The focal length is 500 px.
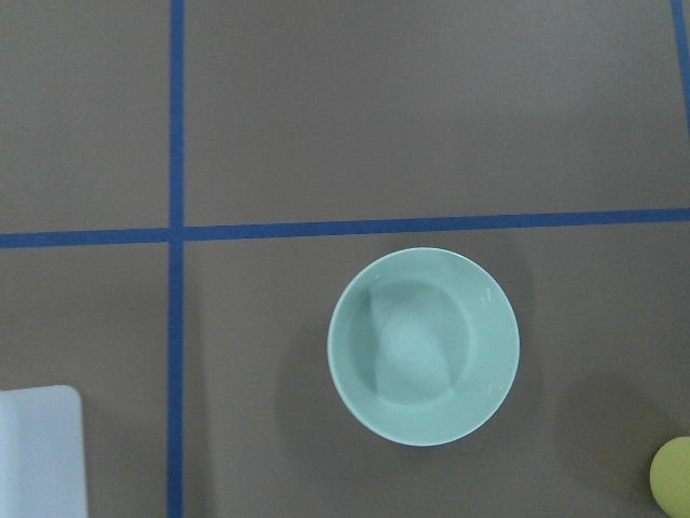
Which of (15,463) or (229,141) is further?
(229,141)

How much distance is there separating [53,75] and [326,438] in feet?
1.02

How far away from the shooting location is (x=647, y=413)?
1.167 ft

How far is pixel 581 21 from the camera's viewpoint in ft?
1.28

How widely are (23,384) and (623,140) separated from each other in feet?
1.49

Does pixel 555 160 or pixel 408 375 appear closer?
pixel 408 375

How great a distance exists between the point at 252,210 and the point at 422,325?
0.14m

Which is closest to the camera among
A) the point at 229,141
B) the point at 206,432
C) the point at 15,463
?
the point at 15,463

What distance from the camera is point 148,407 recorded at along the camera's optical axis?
1.066ft

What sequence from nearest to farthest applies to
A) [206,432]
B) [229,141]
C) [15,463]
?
[15,463] → [206,432] → [229,141]

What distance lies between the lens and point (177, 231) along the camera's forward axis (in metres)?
0.34

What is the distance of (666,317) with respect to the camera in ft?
1.20

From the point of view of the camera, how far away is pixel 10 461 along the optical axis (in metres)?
0.23

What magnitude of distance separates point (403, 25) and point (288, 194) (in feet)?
0.51

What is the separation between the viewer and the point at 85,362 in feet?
1.06

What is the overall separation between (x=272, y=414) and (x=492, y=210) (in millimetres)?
210

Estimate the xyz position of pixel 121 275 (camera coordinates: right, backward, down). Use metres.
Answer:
(-0.149, -0.333, 0.009)

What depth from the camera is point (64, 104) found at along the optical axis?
34.3 centimetres

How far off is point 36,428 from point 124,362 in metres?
0.07

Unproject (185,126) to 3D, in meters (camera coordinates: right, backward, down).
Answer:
(-0.111, -0.350, -0.094)

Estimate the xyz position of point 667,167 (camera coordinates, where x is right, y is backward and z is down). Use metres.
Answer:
(0.246, -0.381, -0.072)

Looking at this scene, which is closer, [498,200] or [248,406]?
[248,406]

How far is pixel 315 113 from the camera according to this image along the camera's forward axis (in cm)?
36.0
